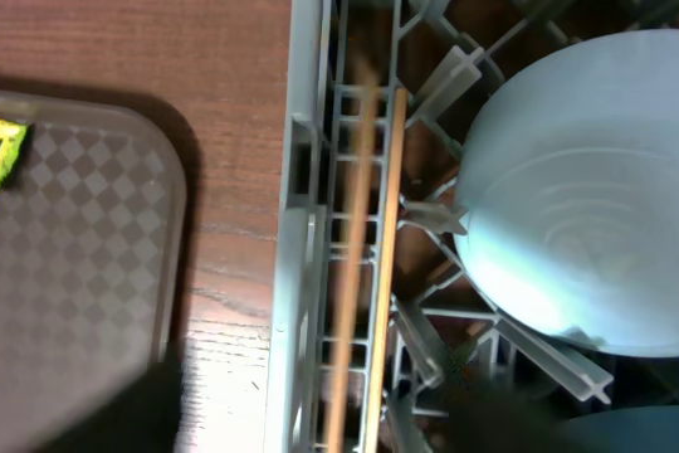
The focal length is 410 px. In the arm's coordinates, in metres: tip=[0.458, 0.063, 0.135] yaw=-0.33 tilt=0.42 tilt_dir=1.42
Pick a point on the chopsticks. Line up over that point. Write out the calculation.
Chopsticks: at (352, 252)
Spot straight below the gripper: (320, 301)
Error right in the image ≈ 0.015 m
Error up in the image ≈ 0.018 m
Image right, in the arm's axes = (cos(yaw), sin(yaw)) = (cos(-0.33), sin(-0.33)) = (0.946, -0.324)
Image up, in the arm's axes = (-sin(yaw), cos(yaw)) = (0.324, 0.946)
Move = error right × image right + error up × image up = 0.015 × (0.946, -0.324) + 0.018 × (0.324, 0.946) = (0.020, 0.012) m
Goal = tip + move = (0.458, 0.063) + (0.020, 0.012) = (0.478, 0.075) m
Length of the move = √(0.020² + 0.012²) = 0.023 m
Already lined up (within 0.02 m)? 0.023 ≥ 0.02, so no
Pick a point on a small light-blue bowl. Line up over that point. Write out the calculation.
Small light-blue bowl: at (586, 200)
Spot straight below the gripper: (320, 301)
Error right in the image ≈ 0.085 m
Error up in the image ≈ 0.043 m
Image right, in the arm's axes = (cos(yaw), sin(yaw)) = (cos(-0.33), sin(-0.33)) = (0.946, -0.324)
Image up, in the arm's axes = (-sin(yaw), cos(yaw)) = (0.324, 0.946)
Move = error right × image right + error up × image up = 0.085 × (0.946, -0.324) + 0.043 × (0.324, 0.946) = (0.094, 0.013) m
Goal = tip + move = (0.458, 0.063) + (0.094, 0.013) = (0.552, 0.076) m
Length of the move = √(0.094² + 0.013²) = 0.095 m
Already lined up (within 0.02 m)? 0.095 ≥ 0.02, so no
